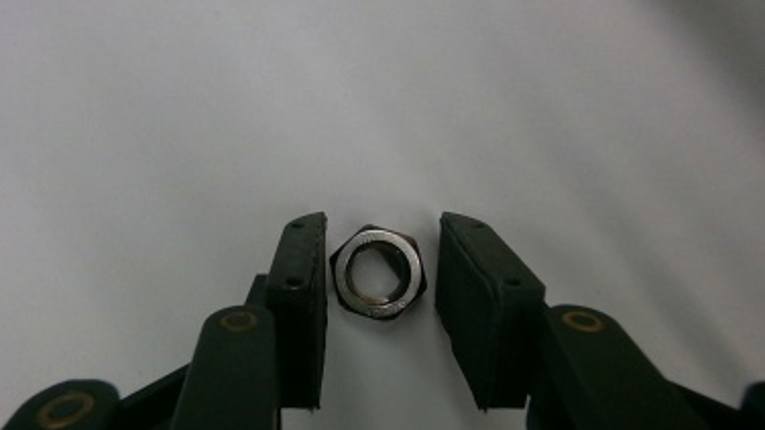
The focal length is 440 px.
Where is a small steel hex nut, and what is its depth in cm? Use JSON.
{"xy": [391, 243], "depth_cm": 8.8}
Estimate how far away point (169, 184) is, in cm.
11.9
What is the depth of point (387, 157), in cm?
11.7
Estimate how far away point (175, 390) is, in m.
0.066
